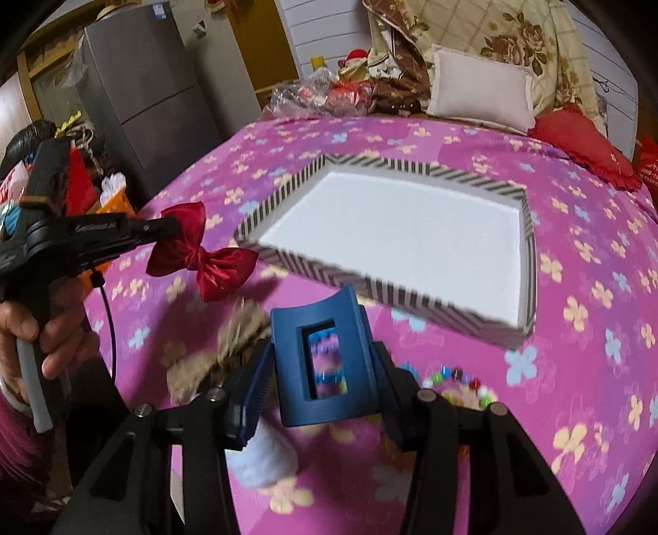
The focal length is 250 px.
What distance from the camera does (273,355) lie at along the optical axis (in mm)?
123

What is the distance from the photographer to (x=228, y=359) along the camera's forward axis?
0.20m

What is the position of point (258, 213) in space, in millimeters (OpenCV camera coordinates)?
(-78, -91, 322)

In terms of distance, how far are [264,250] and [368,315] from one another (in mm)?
133

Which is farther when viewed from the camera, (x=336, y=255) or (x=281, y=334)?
(x=336, y=255)

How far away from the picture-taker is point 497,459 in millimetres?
42

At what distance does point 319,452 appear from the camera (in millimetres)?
157

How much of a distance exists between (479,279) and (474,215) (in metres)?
0.11

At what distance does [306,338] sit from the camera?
0.433 feet

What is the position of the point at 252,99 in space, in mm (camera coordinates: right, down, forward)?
(-413, -1158, 1254)

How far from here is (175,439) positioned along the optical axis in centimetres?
6.1

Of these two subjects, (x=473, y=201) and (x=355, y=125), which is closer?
(x=473, y=201)

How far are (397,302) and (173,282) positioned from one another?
30.8 centimetres

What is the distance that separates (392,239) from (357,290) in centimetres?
8.8

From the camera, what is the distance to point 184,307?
29.1 centimetres

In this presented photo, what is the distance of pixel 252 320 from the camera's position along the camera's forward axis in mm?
207

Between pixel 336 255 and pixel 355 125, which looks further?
pixel 355 125

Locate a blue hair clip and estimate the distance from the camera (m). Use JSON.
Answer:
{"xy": [325, 362], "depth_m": 0.205}

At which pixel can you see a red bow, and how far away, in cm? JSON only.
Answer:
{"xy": [202, 251], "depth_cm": 21.7}
